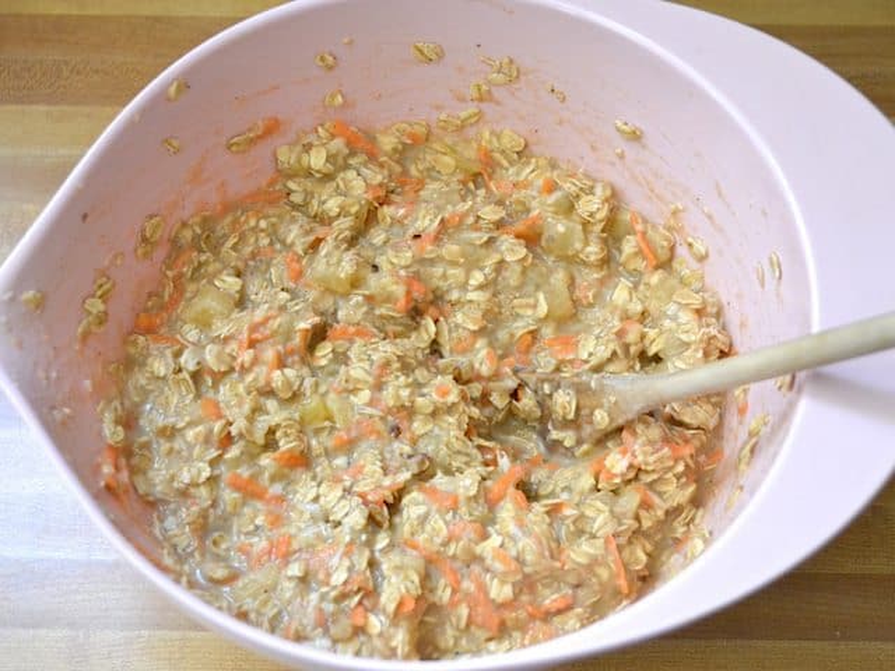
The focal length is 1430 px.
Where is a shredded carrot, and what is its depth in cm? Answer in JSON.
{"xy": [617, 565], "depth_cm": 43.5}
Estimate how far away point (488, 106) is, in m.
0.498
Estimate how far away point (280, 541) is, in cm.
44.0
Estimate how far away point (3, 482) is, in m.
0.484
